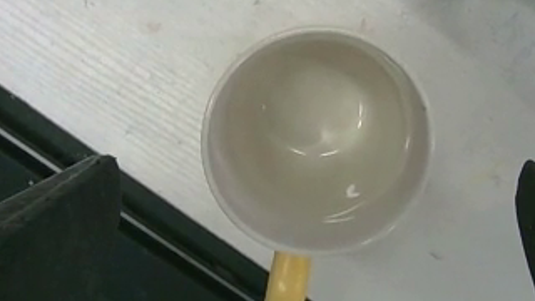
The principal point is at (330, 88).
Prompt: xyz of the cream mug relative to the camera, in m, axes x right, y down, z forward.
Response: (-0.006, 0.026, 0.327)

